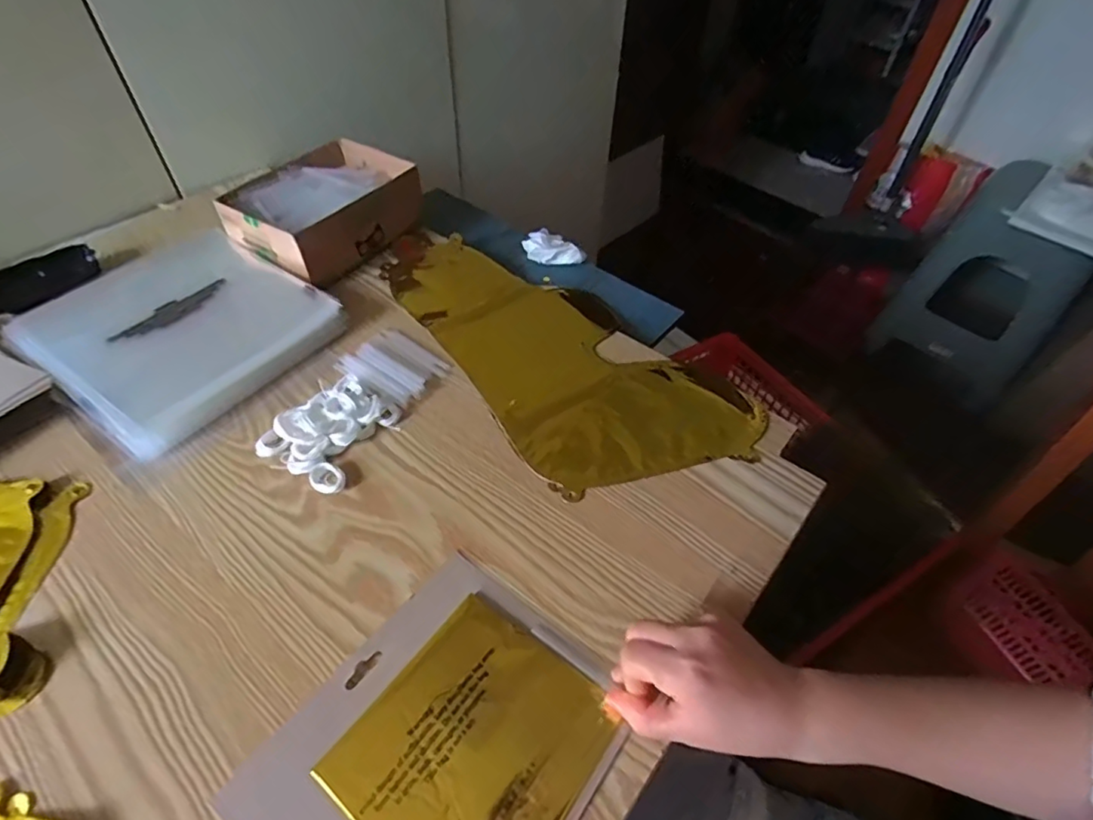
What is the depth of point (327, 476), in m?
0.439
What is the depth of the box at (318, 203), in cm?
63.7
